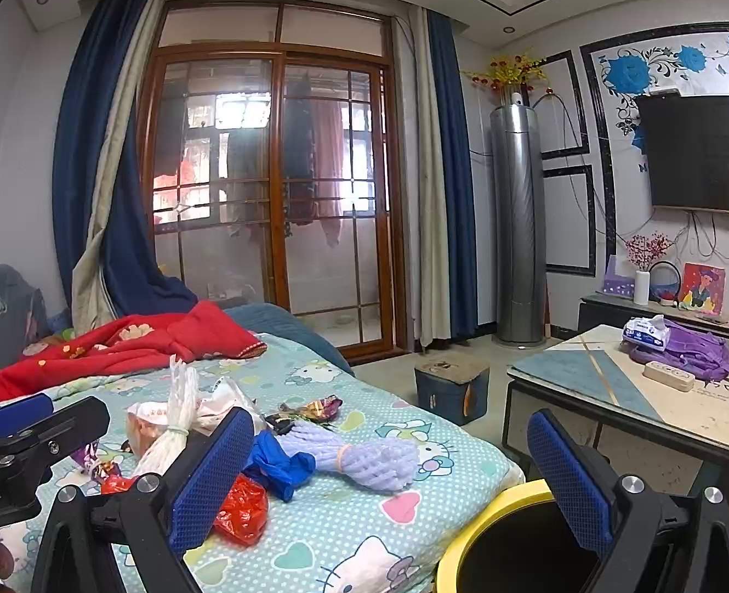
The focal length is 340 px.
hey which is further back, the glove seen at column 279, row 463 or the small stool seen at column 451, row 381 the small stool
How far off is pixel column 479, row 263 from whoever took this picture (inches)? 95.6in
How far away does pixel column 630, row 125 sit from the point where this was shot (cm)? 151.2cm
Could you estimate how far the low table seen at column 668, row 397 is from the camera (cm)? 52.9cm
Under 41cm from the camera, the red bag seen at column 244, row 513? yes
